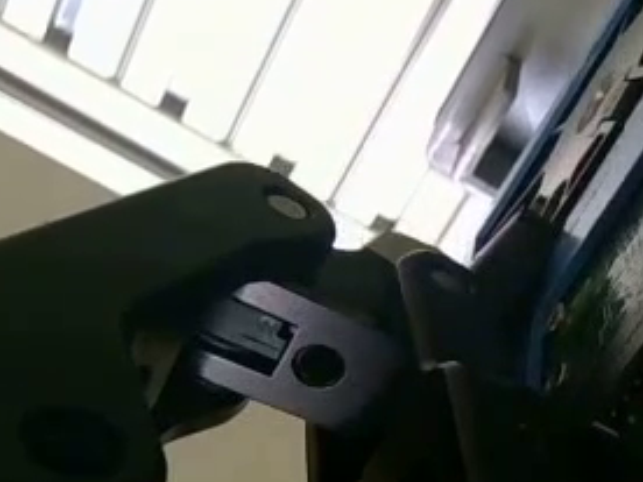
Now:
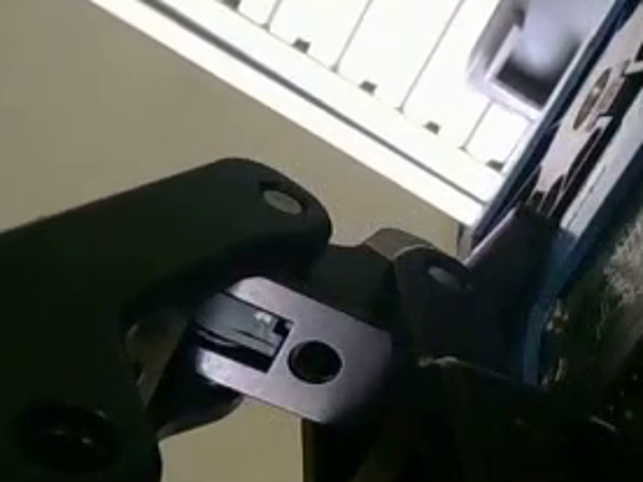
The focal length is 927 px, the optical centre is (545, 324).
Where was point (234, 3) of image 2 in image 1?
[61, 45]
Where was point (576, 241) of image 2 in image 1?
moved
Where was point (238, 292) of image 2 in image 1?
moved
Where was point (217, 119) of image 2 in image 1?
hidden
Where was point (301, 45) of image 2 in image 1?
[171, 108]
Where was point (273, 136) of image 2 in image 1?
hidden
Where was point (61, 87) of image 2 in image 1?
out of view
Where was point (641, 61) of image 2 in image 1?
moved
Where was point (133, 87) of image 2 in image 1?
hidden
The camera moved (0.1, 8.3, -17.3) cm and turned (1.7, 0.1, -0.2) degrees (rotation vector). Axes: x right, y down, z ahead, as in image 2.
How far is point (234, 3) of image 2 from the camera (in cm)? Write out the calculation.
Same point in image 1: (61, 45)
Lens distortion: too large to triangulate
Estimated depth ~ 47.9 cm
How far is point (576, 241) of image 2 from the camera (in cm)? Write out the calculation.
Same point in image 1: it moved, so can't triangulate
Estimated depth ~ 13.6 cm
